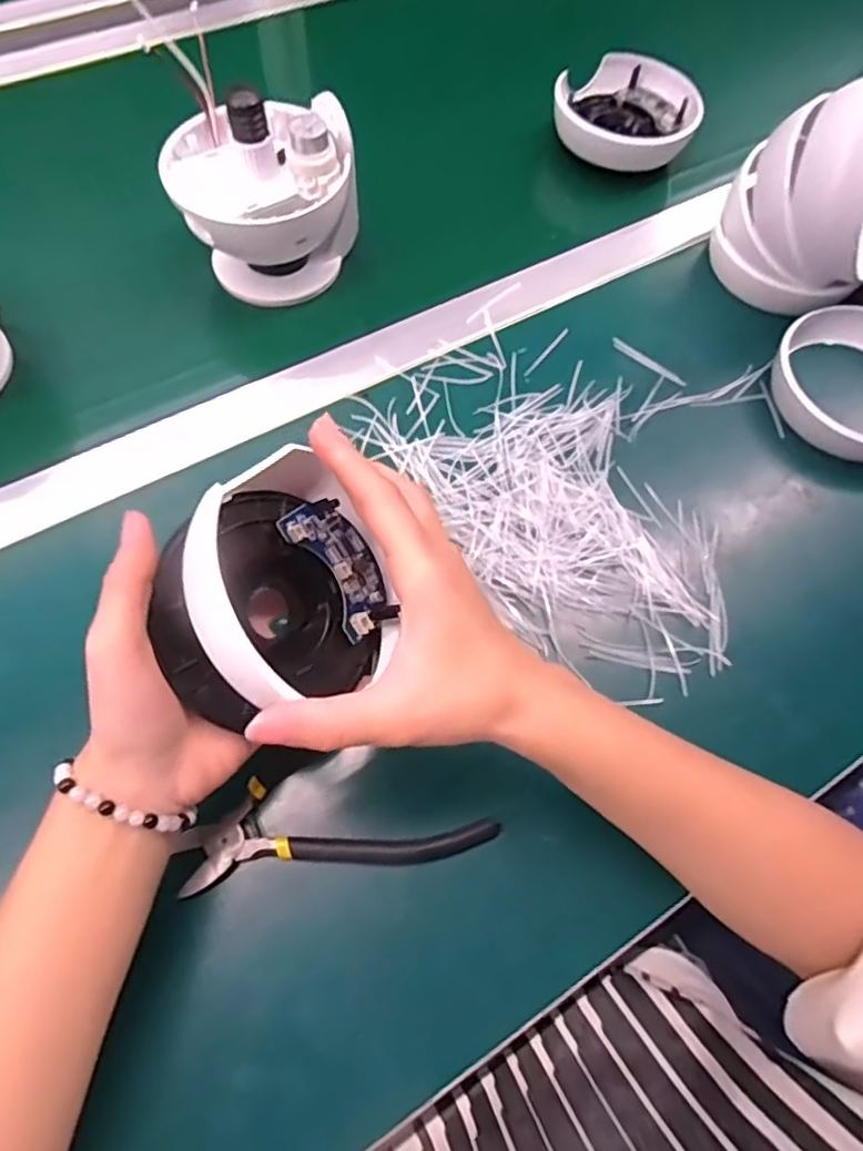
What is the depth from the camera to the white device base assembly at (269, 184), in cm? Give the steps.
Edges: (255, 91), (255, 306)
Actual size parallel to the image plane ≈ 14.5 cm
Size in pixels = 306 - 91 = 215 px
Focal length ≈ 640 px
Distance = focal length × actual size / size in pixels = 640 × 14.5 / 215 = 43.2 cm
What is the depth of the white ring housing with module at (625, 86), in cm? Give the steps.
Edges: (552, 110), (704, 110)
Actual size parallel to the image plane ≈ 12.6 cm
Size in pixels = 704 - 552 = 152 px
Distance = focal length × actual size / size in pixels = 640 × 12.6 / 152 = 53.1 cm
